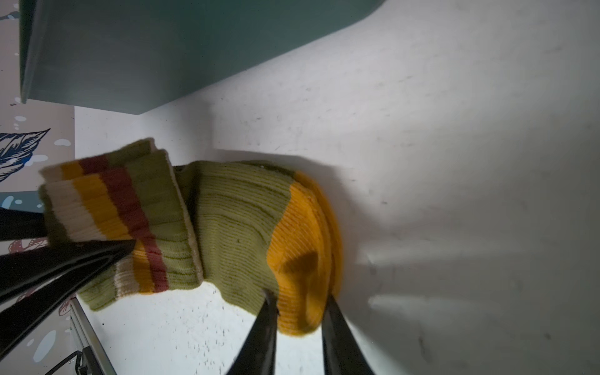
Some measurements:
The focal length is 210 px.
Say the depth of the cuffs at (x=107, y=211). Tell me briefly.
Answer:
110 millimeters from the camera.
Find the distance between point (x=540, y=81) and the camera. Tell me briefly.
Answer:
Somewhere near 60 millimeters.
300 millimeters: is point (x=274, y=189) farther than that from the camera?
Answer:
No.
